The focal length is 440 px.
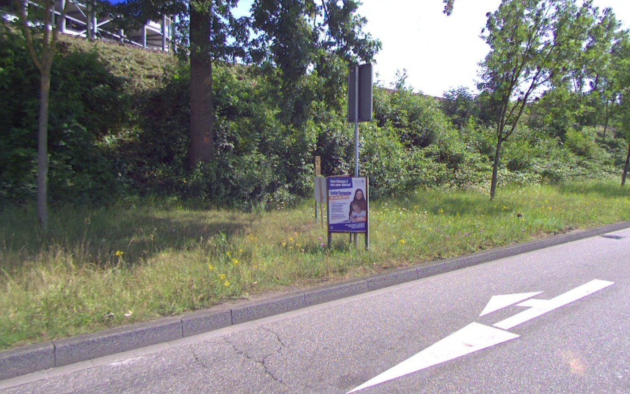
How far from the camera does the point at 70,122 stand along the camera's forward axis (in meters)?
10.8

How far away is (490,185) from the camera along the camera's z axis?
56.8 ft

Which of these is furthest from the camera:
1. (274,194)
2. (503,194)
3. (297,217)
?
(503,194)

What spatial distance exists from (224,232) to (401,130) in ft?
44.4

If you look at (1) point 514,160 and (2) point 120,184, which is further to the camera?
(1) point 514,160

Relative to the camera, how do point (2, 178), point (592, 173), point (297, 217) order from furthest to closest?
point (592, 173), point (297, 217), point (2, 178)

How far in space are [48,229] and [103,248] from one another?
1622mm

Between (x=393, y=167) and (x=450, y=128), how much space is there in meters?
5.51

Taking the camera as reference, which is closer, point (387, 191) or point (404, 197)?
point (404, 197)

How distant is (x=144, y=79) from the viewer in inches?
691

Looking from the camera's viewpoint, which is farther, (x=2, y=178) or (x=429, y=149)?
(x=429, y=149)

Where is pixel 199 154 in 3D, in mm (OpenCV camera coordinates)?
(-3221, -1164, 12402)

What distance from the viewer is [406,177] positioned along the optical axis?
54.2 feet

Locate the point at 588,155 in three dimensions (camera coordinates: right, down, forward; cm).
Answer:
(1781, -263, 2837)

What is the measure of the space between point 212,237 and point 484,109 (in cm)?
2522

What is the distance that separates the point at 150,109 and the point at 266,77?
8800 millimetres

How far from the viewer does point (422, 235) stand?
322 inches

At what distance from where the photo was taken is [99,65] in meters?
17.0

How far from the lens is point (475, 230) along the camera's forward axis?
8520 mm

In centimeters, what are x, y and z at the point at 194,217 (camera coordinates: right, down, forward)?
(-261, 41, 965)

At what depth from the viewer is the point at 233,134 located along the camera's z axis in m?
14.3

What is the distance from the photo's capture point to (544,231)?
9405mm

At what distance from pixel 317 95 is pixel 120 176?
20.1 feet
